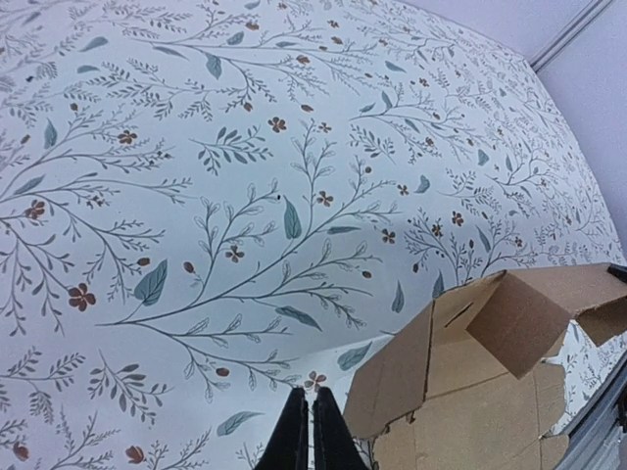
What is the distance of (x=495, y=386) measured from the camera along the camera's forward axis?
0.824 feet

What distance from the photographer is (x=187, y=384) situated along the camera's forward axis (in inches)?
7.16

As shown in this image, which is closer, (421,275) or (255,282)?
(255,282)

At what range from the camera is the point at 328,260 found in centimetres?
24.8

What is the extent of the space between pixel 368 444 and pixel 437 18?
68.1cm

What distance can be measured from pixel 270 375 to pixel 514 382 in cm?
23.8

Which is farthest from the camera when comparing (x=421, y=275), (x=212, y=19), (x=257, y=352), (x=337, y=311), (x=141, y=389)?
(x=212, y=19)

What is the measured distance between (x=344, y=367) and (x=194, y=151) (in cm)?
19.6

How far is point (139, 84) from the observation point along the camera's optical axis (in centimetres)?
24.9

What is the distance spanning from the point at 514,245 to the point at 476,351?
0.16 m

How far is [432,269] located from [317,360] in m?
0.13

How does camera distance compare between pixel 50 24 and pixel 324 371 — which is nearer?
pixel 324 371

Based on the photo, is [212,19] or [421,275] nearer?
[421,275]

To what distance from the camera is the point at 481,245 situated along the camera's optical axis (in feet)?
1.03

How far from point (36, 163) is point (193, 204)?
0.14 m

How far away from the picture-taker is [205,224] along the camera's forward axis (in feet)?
0.74

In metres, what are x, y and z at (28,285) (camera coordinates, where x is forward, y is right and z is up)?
(0.164, -0.186, -0.036)

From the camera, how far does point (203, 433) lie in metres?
0.17

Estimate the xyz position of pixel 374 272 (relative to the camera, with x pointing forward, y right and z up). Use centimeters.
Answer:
(25.8, 5.0, -3.3)

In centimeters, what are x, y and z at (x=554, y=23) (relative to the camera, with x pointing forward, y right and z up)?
(55.3, 59.0, 50.1)

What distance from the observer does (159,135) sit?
238 mm

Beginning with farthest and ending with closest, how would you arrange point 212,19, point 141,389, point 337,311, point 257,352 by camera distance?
point 212,19 → point 337,311 → point 257,352 → point 141,389

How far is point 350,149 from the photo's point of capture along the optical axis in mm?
299
